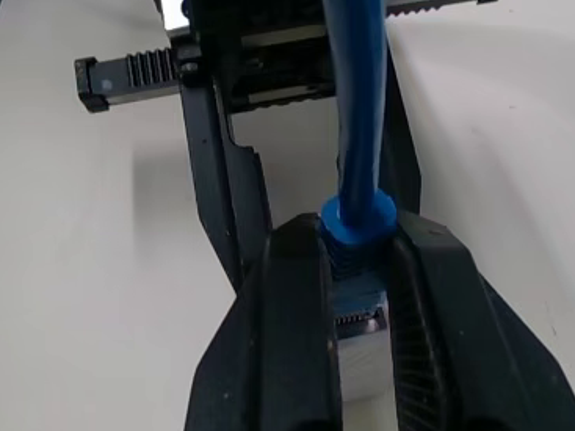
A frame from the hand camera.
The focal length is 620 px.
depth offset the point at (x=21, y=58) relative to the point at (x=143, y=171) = 0.033 m
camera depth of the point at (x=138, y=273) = 0.166 m
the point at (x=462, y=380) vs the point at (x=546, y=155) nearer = the point at (x=462, y=380)
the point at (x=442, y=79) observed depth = 0.205 m
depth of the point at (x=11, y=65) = 0.217 m
